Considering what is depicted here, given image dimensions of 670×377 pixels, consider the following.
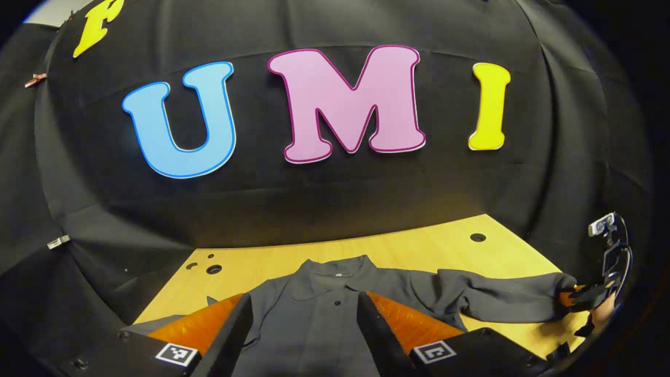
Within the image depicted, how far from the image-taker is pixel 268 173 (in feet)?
1.880

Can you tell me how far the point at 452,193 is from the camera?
66.0 cm

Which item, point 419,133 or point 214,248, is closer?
point 419,133

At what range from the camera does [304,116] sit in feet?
1.668

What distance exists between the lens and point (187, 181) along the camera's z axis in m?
0.553

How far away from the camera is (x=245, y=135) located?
1.699 feet

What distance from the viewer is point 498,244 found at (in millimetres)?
587

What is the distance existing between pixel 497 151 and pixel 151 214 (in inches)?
44.05

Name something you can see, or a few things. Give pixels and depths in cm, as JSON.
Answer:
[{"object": "yellow wooden table", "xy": [420, 249], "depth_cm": 63.4}, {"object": "dark grey collared cloth shirt", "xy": [310, 355], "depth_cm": 33.4}]

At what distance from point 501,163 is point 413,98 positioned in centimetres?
39.7

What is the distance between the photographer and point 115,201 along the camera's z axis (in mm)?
531

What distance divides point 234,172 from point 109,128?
448 mm

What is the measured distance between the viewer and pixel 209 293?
0.502m

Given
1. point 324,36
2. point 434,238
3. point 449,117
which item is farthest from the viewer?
point 434,238

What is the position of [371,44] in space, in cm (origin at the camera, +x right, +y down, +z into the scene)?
(9.9, -37.8, 44.6)

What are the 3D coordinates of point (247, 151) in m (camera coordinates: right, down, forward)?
(-0.211, -0.105, 0.538)

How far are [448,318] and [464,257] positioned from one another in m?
0.273

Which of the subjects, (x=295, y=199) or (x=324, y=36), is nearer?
(x=324, y=36)
